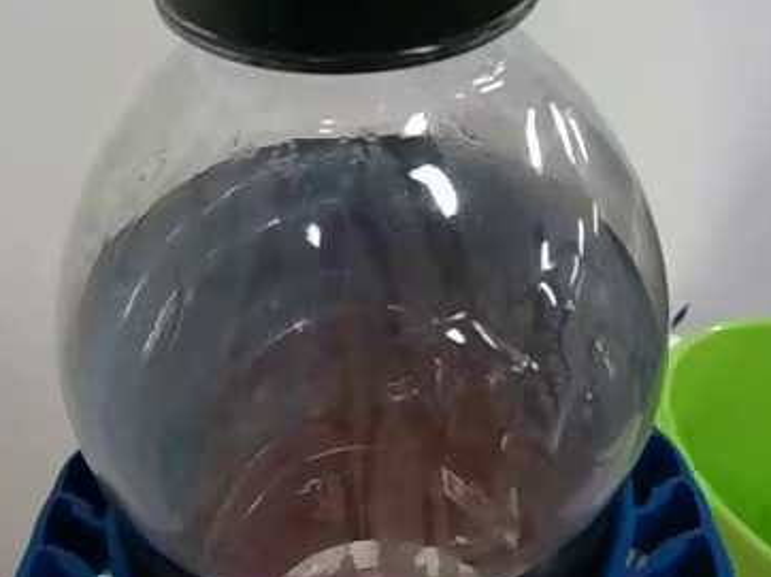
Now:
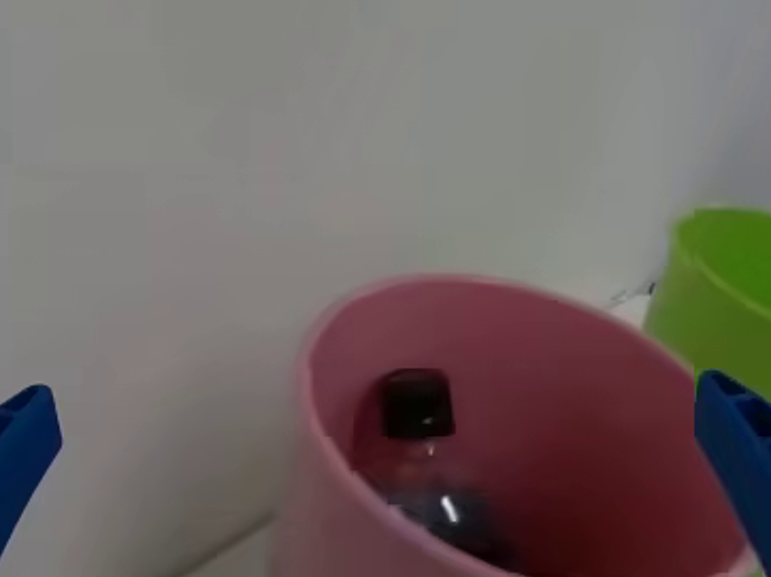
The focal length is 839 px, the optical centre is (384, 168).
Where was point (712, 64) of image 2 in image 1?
[724, 75]
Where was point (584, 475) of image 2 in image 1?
out of view
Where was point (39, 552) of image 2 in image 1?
out of view
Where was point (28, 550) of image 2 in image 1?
out of view
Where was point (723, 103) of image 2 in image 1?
[742, 112]
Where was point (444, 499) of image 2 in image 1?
out of view
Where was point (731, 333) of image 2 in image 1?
out of view
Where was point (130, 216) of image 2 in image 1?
out of view
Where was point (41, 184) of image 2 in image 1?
out of view
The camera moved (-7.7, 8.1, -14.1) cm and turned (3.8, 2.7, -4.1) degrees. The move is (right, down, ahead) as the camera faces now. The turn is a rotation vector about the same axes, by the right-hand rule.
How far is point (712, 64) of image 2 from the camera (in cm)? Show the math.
Match in image 1: (724, 75)
Lens distortion: small
With the camera's turn undone = (724, 75) rotated by (-3.8, -2.7, 4.1) degrees = (681, 155)
Disparity in y = 155 - 64 = 91 px
Pixels from centre = 155 - 168 = -13 px
Depth = (focal length * move down - pixels from centre * move ahead) / disparity = (839 * 8.1 - (-13) * (-14.1)) / 91 = (6795.9 - 183.3) / 91 = 6612.6 / 91 = 72.7 cm
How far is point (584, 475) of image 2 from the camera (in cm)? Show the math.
Match in image 1: out of view, so can't triangulate
Depth by eye: about 36.6 cm
